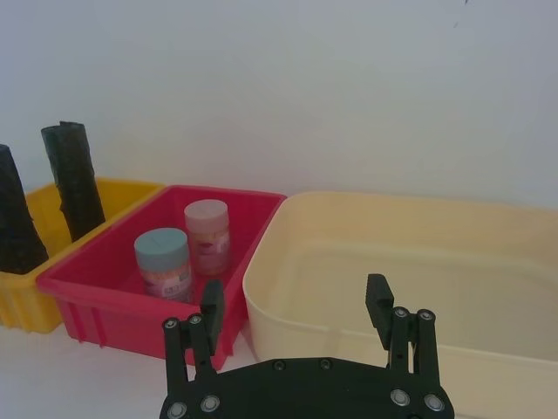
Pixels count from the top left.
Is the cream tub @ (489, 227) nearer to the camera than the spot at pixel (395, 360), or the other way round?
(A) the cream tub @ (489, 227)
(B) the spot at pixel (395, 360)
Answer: B
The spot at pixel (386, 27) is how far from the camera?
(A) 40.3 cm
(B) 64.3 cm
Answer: A
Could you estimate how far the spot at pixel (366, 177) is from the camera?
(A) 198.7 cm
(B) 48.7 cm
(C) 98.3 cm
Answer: B
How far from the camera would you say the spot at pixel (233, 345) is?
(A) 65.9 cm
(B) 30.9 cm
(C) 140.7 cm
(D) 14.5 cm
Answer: B
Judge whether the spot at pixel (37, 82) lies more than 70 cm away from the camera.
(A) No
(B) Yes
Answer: A
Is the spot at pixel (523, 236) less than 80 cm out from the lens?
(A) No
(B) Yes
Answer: B
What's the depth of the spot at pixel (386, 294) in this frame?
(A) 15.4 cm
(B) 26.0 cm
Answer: A
